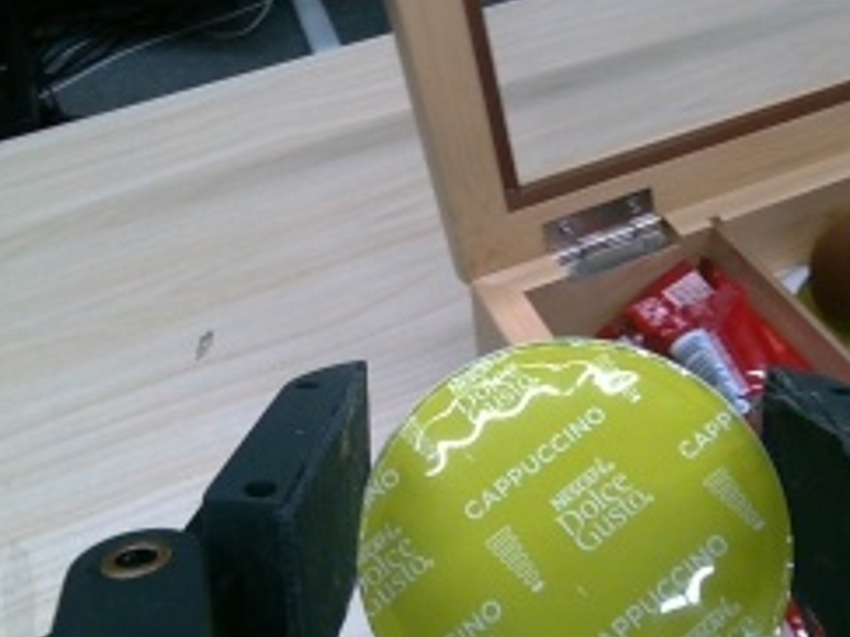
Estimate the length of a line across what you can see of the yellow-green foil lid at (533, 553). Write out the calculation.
Real size ≈ 4.9 cm
Endpoints: (362, 553), (788, 553)
Size in the image = 788 - 362 = 426 px
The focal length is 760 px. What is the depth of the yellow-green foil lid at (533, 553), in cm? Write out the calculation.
Distance from the camera = focal length × real size / size in the image = 760 × 4.9 / 426 = 8.7 cm
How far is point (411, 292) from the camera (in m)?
0.33
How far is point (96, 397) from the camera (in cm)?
30.6
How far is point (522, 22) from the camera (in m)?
0.23
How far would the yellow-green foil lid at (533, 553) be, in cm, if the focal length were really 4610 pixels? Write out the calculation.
Distance from the camera = focal length × real size / size in the image = 4610 × 4.9 / 426 = 53.0 cm
